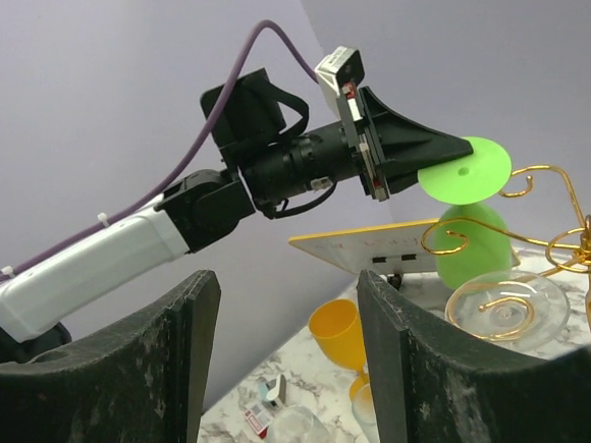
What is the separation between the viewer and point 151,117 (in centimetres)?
72.7

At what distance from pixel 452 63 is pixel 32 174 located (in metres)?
0.724

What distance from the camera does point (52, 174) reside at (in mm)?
653

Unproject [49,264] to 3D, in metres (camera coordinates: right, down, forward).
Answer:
(-0.225, 0.039, 0.364)

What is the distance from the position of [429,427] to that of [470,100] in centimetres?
74.9

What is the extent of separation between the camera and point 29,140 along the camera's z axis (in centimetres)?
63.2

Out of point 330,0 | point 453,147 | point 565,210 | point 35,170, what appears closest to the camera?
point 453,147

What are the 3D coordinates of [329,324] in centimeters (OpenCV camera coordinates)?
(5.5, 16.5, 63.8)

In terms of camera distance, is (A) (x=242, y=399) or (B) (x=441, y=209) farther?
(B) (x=441, y=209)

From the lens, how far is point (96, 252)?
36.7cm

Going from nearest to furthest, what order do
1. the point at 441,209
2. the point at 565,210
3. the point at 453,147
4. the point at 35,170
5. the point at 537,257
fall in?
the point at 453,147
the point at 35,170
the point at 565,210
the point at 537,257
the point at 441,209

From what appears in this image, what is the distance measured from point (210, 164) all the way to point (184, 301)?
71.1 cm

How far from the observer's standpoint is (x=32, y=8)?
2.037ft

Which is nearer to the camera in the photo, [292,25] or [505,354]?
[505,354]

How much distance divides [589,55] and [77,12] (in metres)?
0.769

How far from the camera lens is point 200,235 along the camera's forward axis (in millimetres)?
382

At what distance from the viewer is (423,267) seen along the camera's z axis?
0.782 meters

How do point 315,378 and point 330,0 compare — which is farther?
point 330,0

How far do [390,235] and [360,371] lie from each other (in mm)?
224

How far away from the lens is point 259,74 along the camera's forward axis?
1.176ft

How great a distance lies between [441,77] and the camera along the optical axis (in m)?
0.725

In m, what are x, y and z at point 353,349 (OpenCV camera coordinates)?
(0.085, 0.189, 0.583)

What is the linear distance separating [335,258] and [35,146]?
0.552 meters
